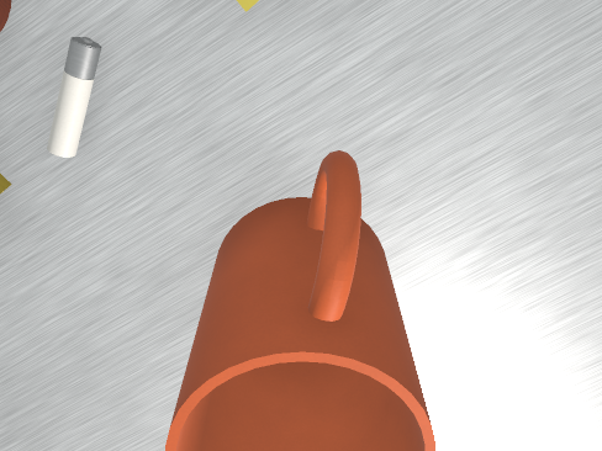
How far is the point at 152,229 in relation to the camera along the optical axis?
0.823ft

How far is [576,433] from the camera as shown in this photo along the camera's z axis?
0.299 meters

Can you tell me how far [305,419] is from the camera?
0.756ft

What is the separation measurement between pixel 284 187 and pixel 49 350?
135 mm

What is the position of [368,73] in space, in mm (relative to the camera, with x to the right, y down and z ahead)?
(25, -58, 223)

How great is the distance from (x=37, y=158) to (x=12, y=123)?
0.051ft

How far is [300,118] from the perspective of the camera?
0.757 feet

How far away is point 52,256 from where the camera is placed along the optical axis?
25.6 cm

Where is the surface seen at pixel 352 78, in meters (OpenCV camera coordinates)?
(0.019, -0.056, 0.224)

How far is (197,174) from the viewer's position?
0.240 m

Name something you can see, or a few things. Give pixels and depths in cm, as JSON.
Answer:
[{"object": "battery", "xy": [73, 96], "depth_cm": 21.7}, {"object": "mug", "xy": [301, 407], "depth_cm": 23.7}]

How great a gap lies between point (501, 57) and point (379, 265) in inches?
3.57

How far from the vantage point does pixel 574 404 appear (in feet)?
0.956

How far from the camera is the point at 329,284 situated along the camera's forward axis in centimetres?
15.8
